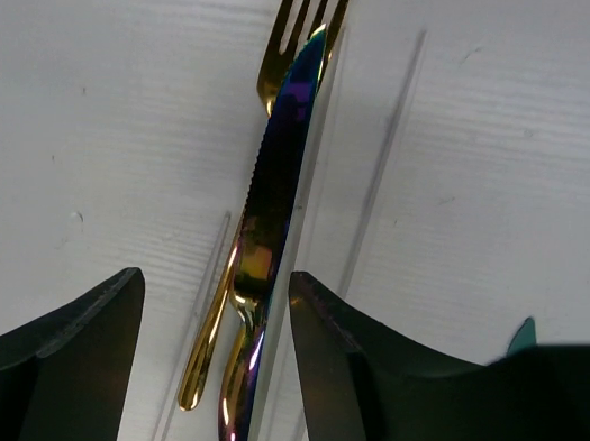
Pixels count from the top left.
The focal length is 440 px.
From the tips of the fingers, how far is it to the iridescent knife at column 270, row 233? 4.2 centimetres.
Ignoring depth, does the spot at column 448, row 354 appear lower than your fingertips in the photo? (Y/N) Y.
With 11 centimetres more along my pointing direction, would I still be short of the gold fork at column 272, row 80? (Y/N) N.
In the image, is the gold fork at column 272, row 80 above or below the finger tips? Above.
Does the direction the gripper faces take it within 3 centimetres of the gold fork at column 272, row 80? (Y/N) N.
